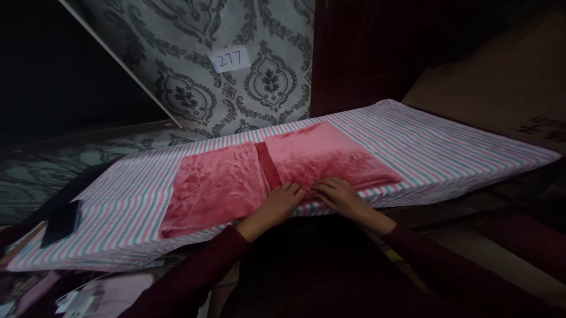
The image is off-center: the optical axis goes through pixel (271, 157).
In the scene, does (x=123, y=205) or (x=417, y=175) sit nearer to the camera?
(x=417, y=175)

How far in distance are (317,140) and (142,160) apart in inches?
30.32

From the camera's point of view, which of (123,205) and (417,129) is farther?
(417,129)

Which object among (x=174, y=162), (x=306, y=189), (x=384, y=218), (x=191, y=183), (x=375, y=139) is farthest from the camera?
(x=174, y=162)

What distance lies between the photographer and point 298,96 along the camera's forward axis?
0.648 meters

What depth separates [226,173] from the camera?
0.455 metres

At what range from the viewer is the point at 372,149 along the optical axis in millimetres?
492

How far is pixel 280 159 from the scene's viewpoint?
454mm

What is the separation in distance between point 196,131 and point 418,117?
1.006 metres

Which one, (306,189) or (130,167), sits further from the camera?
(130,167)

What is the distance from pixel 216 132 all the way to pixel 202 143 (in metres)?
0.108

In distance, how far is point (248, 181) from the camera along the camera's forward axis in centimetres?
41.8

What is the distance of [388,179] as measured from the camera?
0.356m

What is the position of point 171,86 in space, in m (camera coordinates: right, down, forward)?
(-0.368, -0.348, 0.520)

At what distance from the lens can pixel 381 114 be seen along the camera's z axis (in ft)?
2.164

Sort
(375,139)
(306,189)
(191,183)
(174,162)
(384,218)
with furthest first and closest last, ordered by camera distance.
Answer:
(174,162)
(375,139)
(191,183)
(306,189)
(384,218)

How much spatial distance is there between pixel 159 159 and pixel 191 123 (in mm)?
255

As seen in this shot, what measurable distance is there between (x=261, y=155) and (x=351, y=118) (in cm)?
49.6

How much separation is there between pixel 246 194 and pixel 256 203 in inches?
1.95

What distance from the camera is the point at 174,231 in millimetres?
337

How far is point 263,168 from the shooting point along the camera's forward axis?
1.515 ft

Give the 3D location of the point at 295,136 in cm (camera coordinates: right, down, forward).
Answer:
(8.7, -11.2, 54.0)

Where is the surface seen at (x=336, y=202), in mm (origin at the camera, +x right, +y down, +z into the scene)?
(138, 124, 308)
